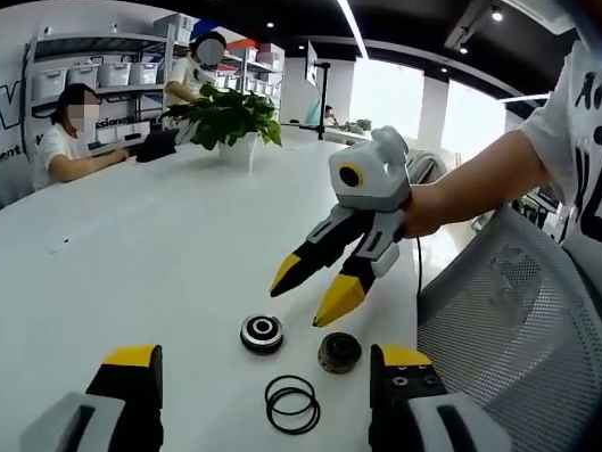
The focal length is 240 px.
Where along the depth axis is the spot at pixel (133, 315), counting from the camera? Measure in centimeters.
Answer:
Approximately 21.8 cm.
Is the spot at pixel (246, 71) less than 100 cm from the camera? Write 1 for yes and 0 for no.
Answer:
0
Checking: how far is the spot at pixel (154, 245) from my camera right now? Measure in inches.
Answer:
I'd say 13.8 in.
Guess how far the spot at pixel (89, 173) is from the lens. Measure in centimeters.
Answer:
68.3 cm or so.
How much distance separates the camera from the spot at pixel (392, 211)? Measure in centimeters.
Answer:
It's about 23.2 cm away.
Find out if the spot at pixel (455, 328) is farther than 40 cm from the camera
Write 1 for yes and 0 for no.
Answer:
0
